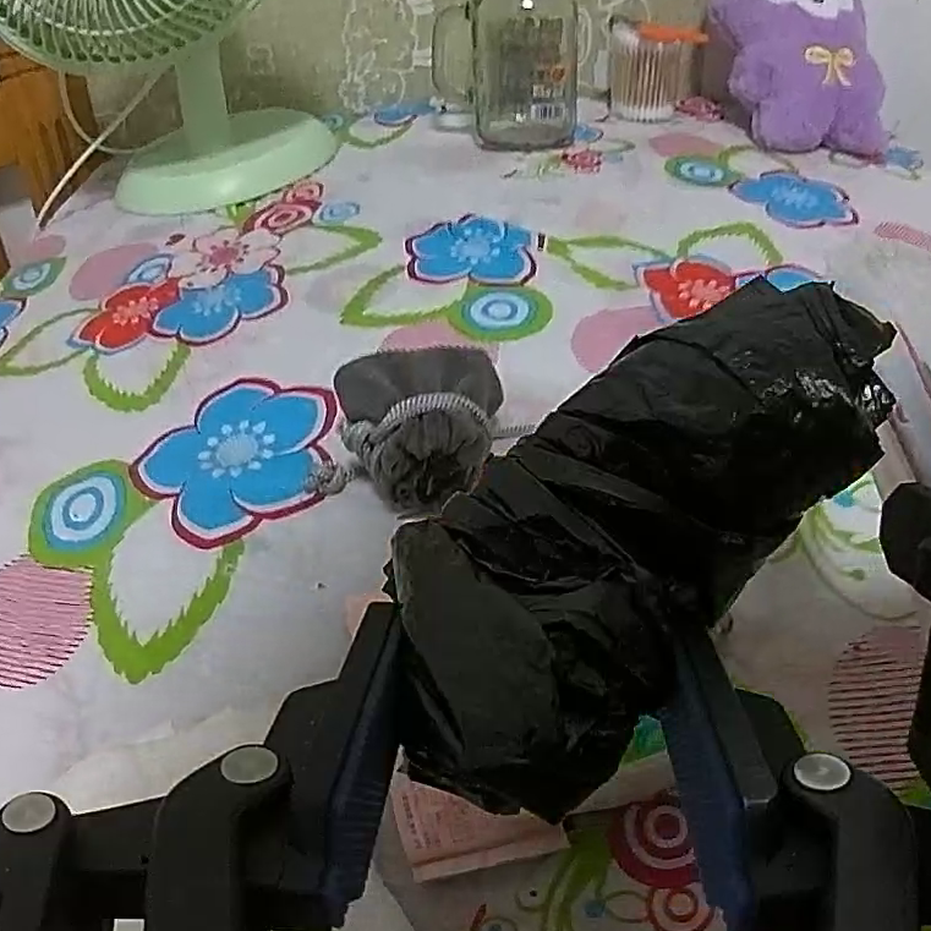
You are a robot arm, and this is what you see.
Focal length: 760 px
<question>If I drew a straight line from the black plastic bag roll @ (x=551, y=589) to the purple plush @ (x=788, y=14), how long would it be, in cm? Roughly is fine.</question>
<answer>About 55 cm</answer>
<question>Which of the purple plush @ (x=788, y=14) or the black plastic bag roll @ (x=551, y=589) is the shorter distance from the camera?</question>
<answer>The black plastic bag roll</answer>
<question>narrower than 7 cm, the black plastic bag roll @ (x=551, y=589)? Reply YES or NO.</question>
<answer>YES</answer>
